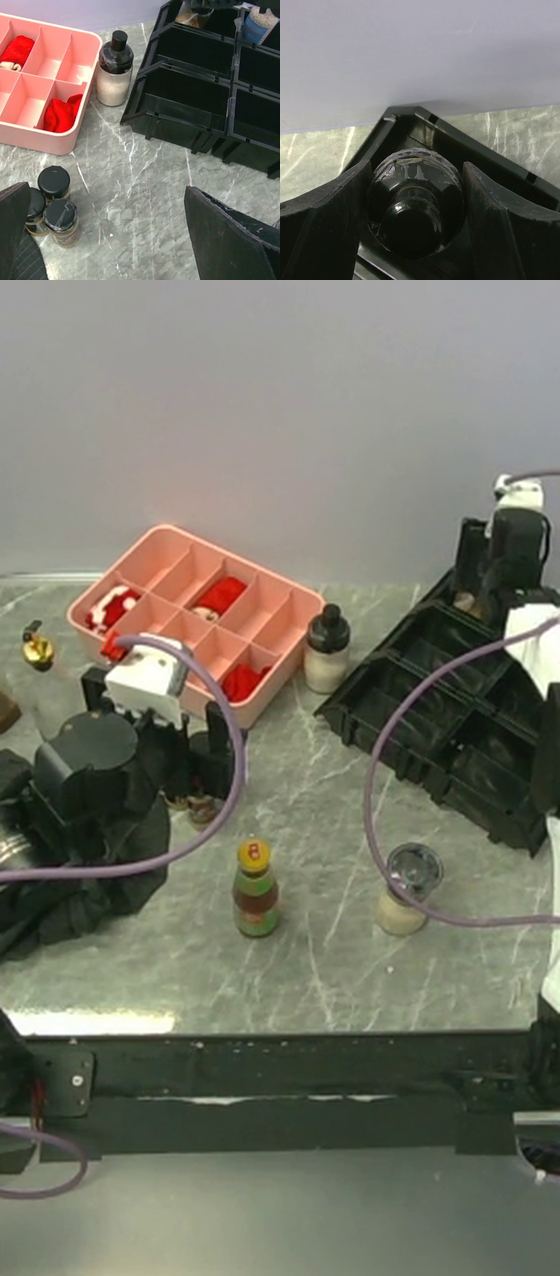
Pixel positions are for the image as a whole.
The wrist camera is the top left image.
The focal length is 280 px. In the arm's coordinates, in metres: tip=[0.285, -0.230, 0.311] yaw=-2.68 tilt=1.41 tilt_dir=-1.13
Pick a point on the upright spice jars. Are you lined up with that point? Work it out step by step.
Upright spice jars: at (60, 214)
Where the gripper would land if lowered vertically: (87, 271)
Offset right in the image: about -0.039 m
Offset up in the image: about 0.047 m
Image right, in the arm's axes = (cos(yaw), sin(yaw)) = (cos(-2.68), sin(-2.68)) = (-0.895, -0.445)
Image up, in the arm's axes = (-sin(yaw), cos(yaw)) = (0.445, -0.895)
Move = offset right * image right + offset up * image up = -0.039 * (-0.895, -0.445) + 0.047 * (0.445, -0.895) = (0.056, -0.025) m
New position = tip + move = (0.285, -0.230) + (0.056, -0.025) = (0.341, -0.255) m
Length of the move = sqrt(0.056^2 + (-0.025)^2) = 0.061 m
Lined up (within 0.02 m)? 0.061 >= 0.02, so no
